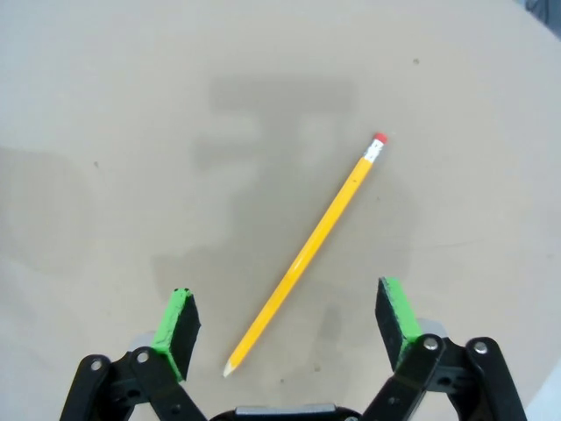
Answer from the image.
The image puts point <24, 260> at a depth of 17.3 cm.
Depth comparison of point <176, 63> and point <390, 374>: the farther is point <390, 374>.
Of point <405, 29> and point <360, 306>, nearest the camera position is point <405, 29>.
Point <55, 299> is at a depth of 18.1 cm.
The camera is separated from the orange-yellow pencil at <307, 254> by 18.1 cm.
